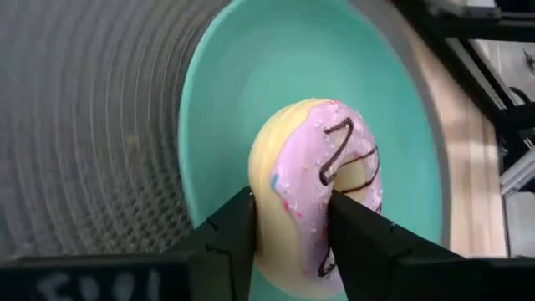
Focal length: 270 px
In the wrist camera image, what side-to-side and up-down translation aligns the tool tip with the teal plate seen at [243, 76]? Just 2.5 cm to the left and 4.4 cm up.
